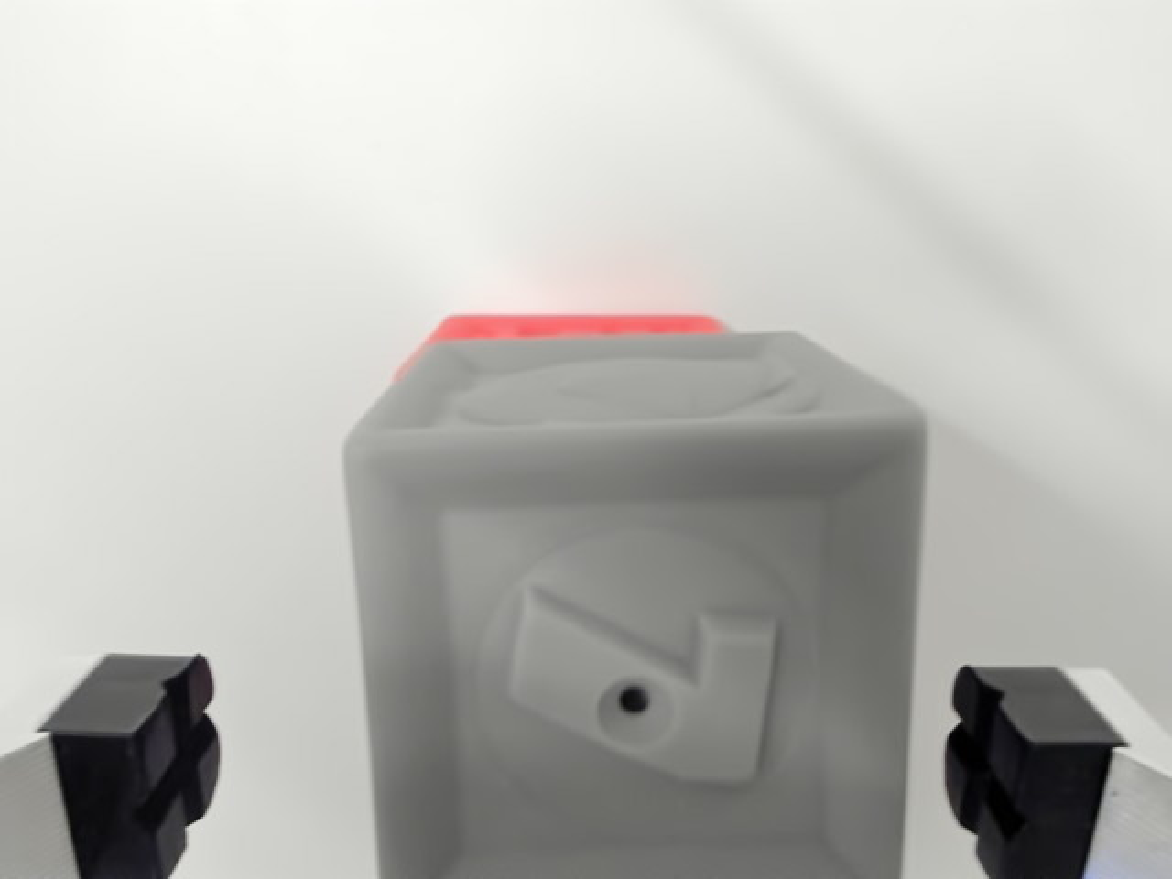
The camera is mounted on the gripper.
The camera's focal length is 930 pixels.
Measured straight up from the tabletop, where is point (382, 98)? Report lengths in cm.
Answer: 0.0 centimeters
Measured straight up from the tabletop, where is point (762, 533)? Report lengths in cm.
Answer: 10.5 centimeters
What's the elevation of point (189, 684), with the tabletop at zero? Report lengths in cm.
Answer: 9.6 centimeters
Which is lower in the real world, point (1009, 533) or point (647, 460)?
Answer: point (1009, 533)
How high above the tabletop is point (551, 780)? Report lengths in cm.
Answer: 10.7 centimeters
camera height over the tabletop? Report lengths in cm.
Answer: 18.7 centimeters
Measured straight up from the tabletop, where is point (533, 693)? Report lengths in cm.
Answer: 10.6 centimeters
